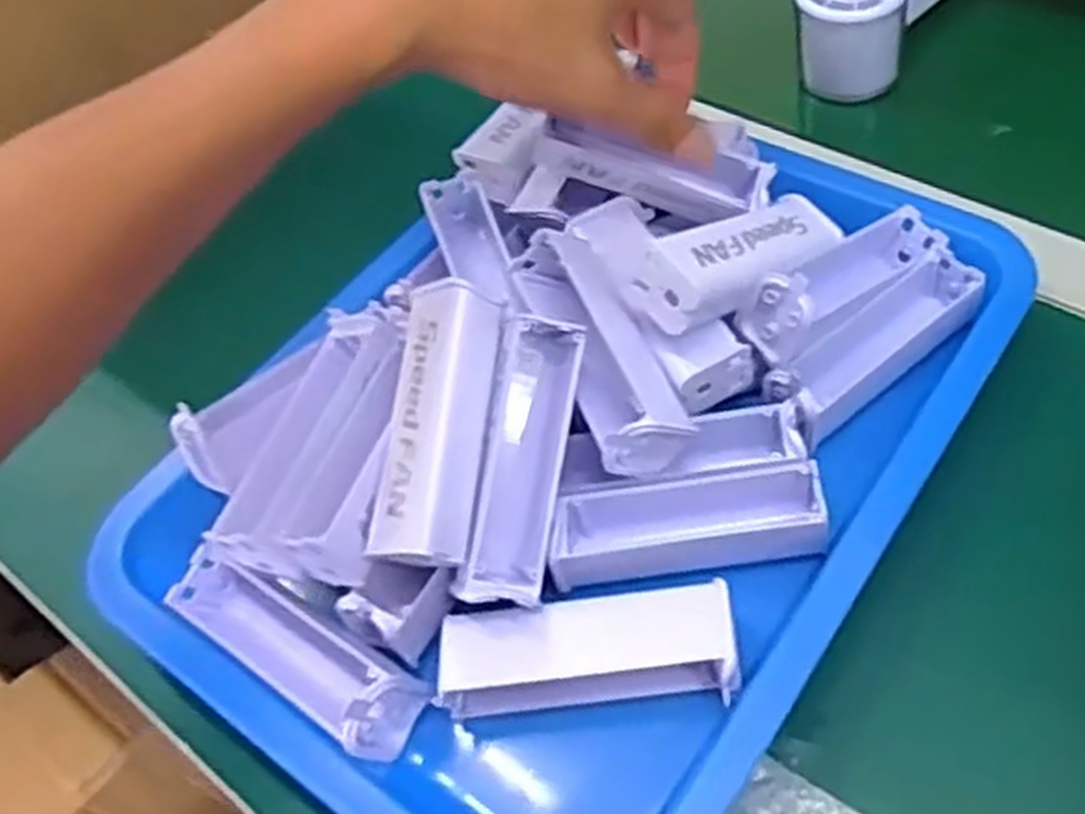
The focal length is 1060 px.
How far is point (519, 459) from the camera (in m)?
0.37
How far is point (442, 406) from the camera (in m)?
0.37
